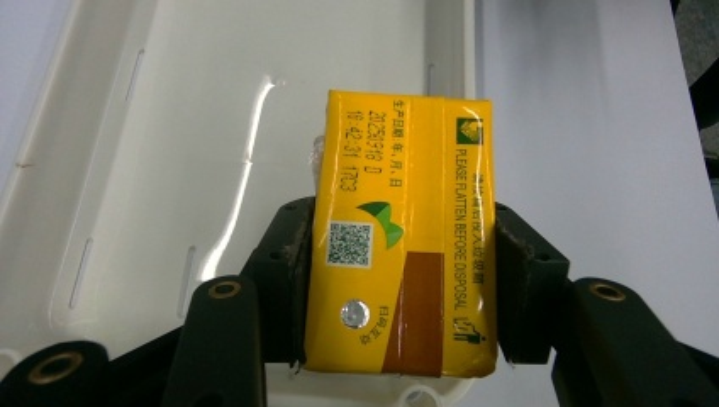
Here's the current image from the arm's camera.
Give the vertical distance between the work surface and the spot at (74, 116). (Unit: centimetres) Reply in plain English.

Its height is 2.2 cm.

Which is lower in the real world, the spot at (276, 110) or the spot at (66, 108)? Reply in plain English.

The spot at (276, 110) is lower.

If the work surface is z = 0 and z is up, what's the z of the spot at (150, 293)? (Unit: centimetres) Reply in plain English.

Its height is 0.0 cm.

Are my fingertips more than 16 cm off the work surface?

No

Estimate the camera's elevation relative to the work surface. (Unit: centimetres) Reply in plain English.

The camera is at 19.0 cm.

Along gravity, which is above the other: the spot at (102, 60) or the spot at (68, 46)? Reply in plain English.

It's the spot at (68, 46).

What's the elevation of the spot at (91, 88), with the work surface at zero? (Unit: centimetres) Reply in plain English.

Its height is 1.7 cm.

